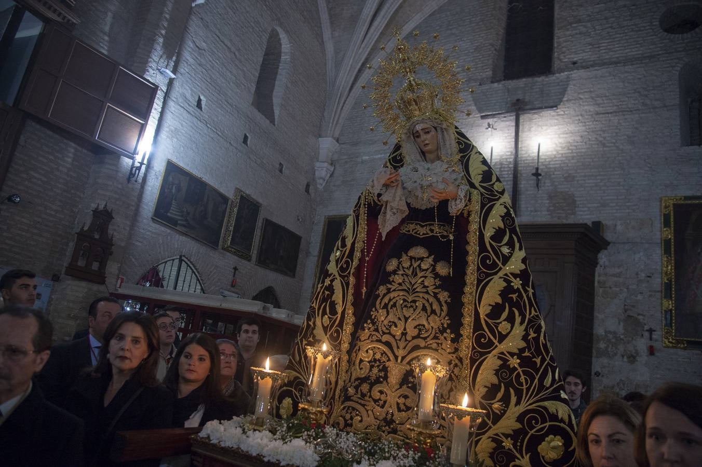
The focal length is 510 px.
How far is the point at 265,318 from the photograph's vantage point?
337 inches

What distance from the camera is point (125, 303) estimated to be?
8.77m

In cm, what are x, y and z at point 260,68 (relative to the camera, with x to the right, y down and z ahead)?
(-230, -419, 1291)

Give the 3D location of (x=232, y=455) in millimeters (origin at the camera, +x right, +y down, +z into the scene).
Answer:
(-500, 939, 2152)

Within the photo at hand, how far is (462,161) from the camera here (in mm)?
3578

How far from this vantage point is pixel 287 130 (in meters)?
13.2

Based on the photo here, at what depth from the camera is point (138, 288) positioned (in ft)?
28.4

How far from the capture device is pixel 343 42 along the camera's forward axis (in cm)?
1435

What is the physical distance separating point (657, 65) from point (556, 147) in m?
2.56

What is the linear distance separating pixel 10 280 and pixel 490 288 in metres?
3.62

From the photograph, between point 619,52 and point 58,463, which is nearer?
point 58,463

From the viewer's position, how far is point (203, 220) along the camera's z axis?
34.3 ft

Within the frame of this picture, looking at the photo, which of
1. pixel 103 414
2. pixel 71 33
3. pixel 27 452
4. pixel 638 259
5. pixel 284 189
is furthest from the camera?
pixel 284 189

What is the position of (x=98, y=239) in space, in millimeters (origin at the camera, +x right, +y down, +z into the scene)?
(-4031, 95, 8117)

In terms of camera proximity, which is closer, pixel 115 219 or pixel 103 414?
pixel 103 414

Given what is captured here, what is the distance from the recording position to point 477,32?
12.9 metres

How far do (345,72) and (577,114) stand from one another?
6359 millimetres

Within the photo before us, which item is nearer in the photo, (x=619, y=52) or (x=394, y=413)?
(x=394, y=413)

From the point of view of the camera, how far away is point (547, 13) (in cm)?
1251

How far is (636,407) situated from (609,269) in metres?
6.94

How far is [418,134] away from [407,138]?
0.11m

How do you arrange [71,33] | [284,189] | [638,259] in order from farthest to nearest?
1. [284,189]
2. [638,259]
3. [71,33]

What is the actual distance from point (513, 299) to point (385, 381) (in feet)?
2.87
